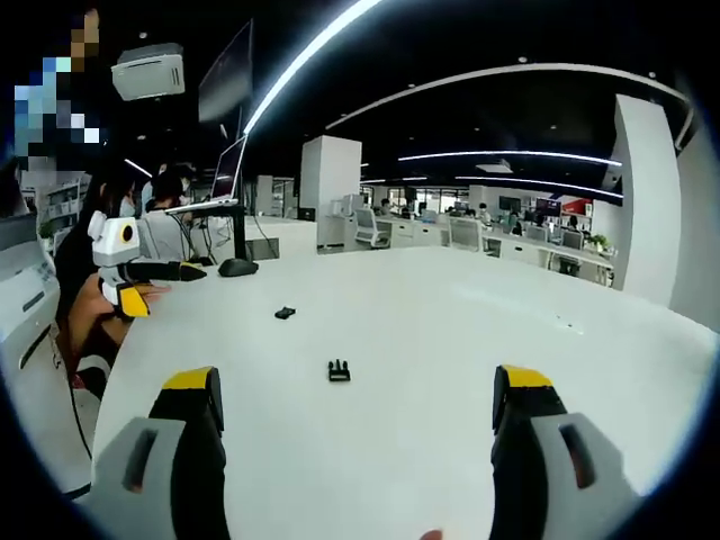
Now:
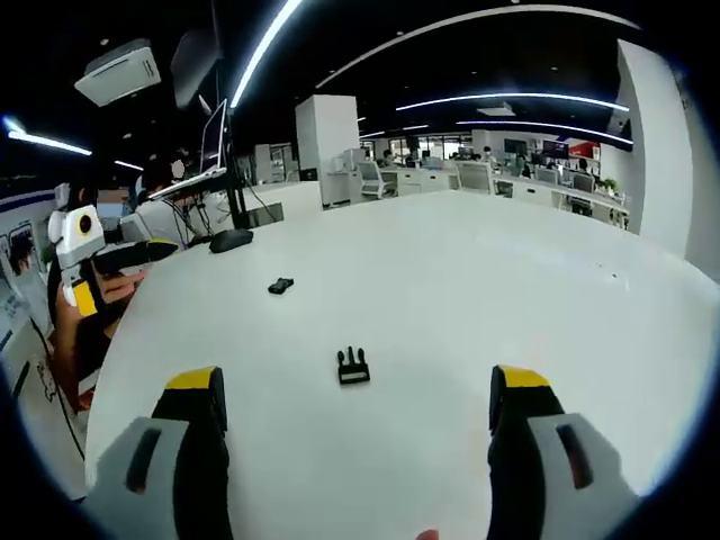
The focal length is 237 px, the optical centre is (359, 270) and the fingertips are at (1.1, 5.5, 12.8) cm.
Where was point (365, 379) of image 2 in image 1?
[346, 379]
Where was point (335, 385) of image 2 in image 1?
[326, 382]
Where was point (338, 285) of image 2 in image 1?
[331, 317]
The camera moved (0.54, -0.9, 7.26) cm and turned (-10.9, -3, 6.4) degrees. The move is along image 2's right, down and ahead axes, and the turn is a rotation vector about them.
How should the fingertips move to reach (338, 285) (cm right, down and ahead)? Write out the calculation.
Same point in image 1: (331, 317)
Lens distortion: too large to triangulate
Estimated depth ≈ 26.2 cm
Right of the camera = (x - centre x) * depth / focal length = (338 - 359) * 26.2 / 237 = -2.3 cm
Down from the camera = (y - centre y) * depth / focal length = (285 - 270) * 26.2 / 237 = 1.7 cm
From the fingertips = (right, down, depth) - fingertips = (-2.3, 1.7, 26.2) - (1.1, 5.5, 12.8) = (-3.4, -3.8, 13.4) cm
Between the fingers? no
